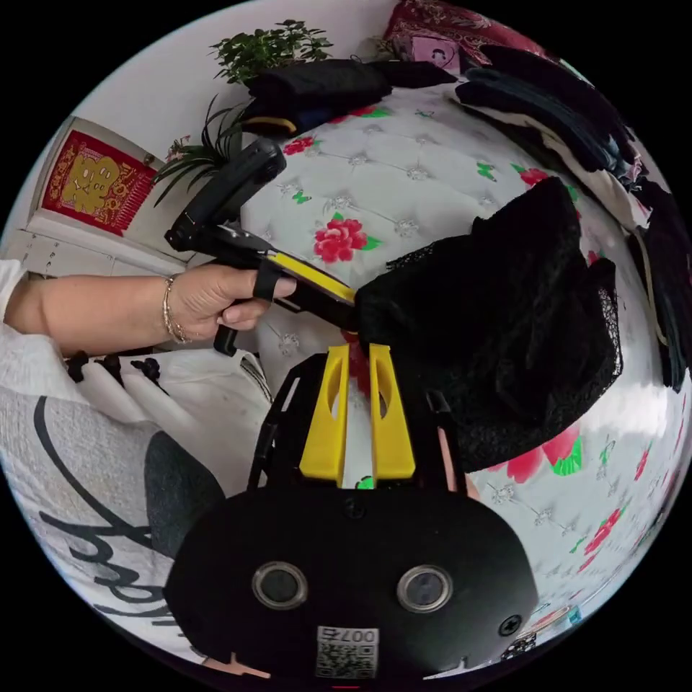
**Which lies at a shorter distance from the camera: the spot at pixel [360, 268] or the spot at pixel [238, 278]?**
The spot at pixel [238, 278].

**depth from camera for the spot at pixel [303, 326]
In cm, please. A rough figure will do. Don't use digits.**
Twenty-five centimetres.

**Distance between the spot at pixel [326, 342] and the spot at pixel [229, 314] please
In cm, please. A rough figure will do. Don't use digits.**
Twelve centimetres.

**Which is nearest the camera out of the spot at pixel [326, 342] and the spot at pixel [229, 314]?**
The spot at pixel [229, 314].

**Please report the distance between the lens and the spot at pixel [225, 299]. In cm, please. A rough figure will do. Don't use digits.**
Fifteen centimetres.

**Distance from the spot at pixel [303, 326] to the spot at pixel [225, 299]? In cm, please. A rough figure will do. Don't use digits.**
Eleven centimetres.

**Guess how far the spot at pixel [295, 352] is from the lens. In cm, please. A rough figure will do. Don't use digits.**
Twenty-five centimetres.

